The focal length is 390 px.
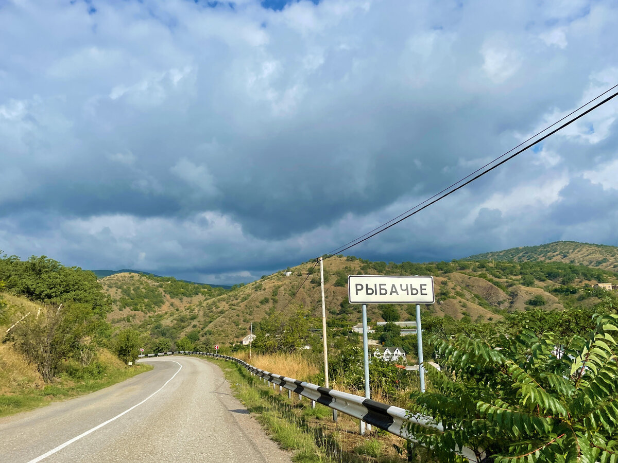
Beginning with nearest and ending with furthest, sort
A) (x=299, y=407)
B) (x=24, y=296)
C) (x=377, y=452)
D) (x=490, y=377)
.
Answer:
(x=490, y=377) < (x=377, y=452) < (x=299, y=407) < (x=24, y=296)

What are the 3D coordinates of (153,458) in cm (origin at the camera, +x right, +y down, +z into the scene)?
(-240, 351, 595)

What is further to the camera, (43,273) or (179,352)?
(179,352)

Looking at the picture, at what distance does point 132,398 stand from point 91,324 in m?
8.86

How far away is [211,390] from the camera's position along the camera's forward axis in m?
17.2

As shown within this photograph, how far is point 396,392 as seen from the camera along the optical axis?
34.0 feet

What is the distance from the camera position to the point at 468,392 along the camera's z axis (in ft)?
9.48

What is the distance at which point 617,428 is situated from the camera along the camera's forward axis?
2.37 meters

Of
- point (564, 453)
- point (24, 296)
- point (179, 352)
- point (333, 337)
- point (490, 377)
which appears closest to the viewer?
point (564, 453)

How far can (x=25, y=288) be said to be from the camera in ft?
119

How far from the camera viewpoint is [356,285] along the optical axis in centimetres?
866

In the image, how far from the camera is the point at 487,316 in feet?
232

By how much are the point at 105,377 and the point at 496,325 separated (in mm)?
28905

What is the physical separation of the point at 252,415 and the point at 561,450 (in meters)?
9.16

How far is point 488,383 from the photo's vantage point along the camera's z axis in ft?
10.0

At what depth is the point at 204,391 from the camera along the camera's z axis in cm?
1669

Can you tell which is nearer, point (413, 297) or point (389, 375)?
point (413, 297)

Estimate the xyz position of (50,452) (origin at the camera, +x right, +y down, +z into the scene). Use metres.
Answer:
(-4.26, 3.66, 6.37)

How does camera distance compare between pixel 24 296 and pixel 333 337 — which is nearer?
pixel 333 337

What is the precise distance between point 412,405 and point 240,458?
3.71 m

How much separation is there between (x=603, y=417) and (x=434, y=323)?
99.5 inches

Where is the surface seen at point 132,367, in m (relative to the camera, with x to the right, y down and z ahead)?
(-17.45, 13.38, 38.06)

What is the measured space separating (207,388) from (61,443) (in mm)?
11650
